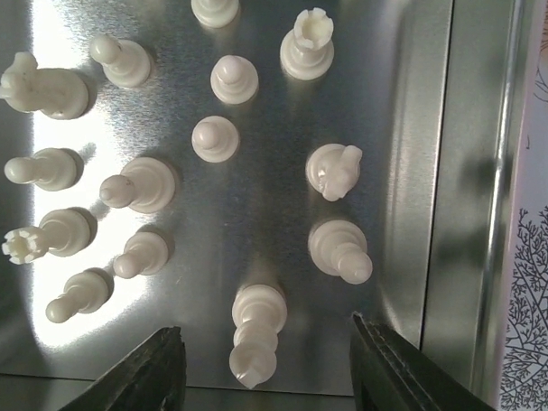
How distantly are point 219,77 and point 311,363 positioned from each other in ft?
0.359

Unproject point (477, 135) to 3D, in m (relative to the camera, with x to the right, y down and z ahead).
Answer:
(0.074, -0.025, 0.143)

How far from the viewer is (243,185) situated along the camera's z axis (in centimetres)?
14.0

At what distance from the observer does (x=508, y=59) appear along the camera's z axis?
0.140m

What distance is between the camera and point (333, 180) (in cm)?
11.1

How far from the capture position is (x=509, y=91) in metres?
0.141

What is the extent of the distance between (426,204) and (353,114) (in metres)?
0.042

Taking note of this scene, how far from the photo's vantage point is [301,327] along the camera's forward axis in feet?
0.481

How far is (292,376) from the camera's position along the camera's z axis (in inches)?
5.87

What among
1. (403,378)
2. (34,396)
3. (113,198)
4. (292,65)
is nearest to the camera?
(403,378)

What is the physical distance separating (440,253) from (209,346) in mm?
93

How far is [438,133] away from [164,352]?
116 millimetres

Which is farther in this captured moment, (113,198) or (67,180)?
(67,180)

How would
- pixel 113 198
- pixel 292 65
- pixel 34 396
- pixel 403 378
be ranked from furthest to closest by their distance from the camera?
1. pixel 34 396
2. pixel 292 65
3. pixel 113 198
4. pixel 403 378

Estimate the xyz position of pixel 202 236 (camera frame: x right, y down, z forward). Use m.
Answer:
(-0.026, 0.011, 0.143)

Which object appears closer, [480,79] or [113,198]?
[113,198]

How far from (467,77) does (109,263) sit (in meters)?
0.147

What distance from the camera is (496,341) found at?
0.491 ft

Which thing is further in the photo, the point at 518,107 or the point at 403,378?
the point at 518,107

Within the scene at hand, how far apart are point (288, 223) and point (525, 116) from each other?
0.094 meters

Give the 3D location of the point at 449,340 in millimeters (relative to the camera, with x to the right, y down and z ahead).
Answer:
(69, 53, 152)

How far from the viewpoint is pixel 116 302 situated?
0.479ft

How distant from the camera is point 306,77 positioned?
0.131 metres
